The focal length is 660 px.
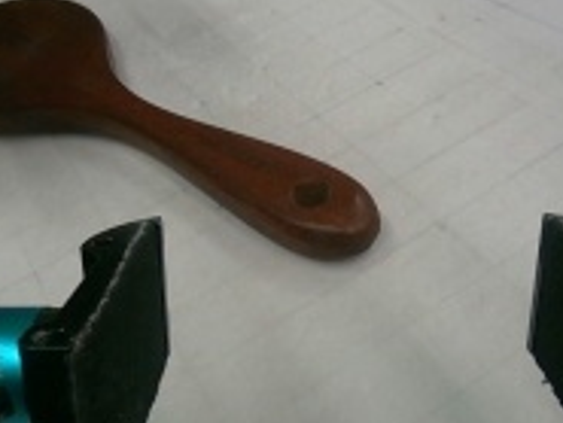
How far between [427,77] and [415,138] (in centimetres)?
2.9

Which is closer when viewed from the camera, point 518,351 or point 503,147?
point 518,351

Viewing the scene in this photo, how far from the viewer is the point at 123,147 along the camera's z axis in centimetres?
21.7

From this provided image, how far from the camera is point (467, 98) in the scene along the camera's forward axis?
0.20 meters

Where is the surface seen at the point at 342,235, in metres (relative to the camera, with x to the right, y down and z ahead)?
(0.015, 0.006, 0.159)

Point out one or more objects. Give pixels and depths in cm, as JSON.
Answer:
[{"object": "spoon", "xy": [141, 123], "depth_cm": 20.3}]

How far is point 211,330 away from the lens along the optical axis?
0.16 meters

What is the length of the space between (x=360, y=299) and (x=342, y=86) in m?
0.09

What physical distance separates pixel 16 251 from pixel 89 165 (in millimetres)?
37

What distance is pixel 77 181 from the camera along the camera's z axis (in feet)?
0.69

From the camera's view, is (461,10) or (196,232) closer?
(196,232)

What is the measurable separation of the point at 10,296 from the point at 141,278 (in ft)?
0.35

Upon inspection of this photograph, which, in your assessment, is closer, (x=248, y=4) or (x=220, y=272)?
(x=220, y=272)

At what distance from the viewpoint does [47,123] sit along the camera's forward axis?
236 millimetres

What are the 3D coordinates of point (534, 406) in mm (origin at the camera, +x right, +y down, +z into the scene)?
(50, 39, 129)

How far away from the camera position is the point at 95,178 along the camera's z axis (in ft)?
0.69

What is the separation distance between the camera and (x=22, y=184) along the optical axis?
0.705 feet

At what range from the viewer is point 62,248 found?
0.622 feet
